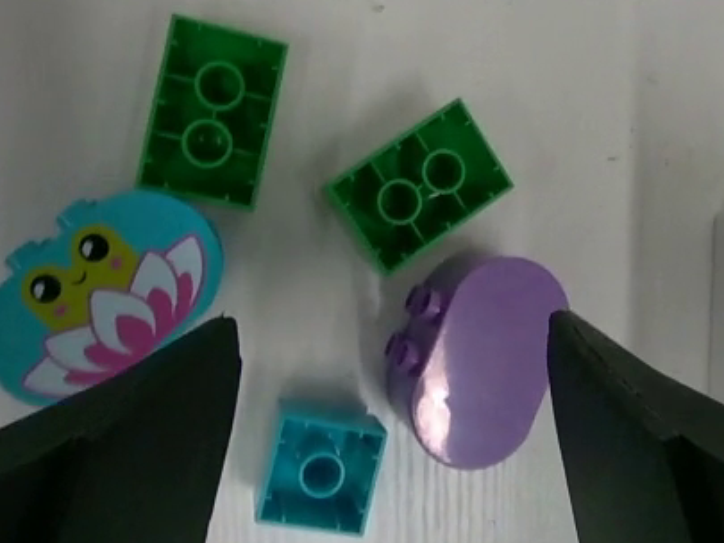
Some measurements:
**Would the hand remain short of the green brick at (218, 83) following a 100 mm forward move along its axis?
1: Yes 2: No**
2

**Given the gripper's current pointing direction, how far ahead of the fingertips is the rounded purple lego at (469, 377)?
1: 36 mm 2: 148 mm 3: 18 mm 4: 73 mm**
3

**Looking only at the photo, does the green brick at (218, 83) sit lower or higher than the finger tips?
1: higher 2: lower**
1

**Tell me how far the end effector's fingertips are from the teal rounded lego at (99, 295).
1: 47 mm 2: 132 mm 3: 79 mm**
3

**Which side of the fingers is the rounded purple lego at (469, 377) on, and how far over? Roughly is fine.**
right: 20 mm

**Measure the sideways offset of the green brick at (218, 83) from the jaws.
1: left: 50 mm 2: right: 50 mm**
1

